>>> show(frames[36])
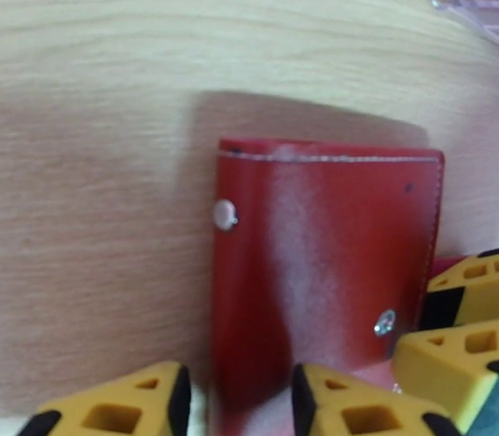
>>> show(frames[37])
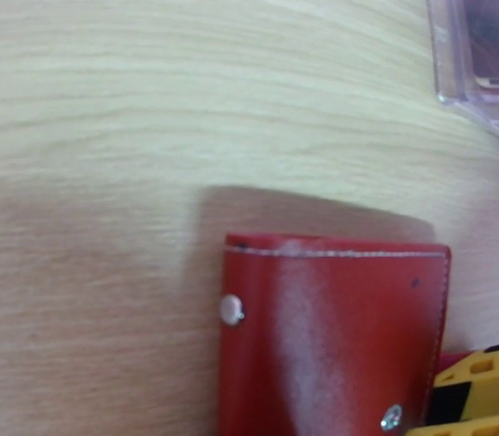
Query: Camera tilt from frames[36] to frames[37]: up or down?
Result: up
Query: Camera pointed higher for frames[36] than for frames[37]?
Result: no
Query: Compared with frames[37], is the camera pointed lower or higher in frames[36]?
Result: lower
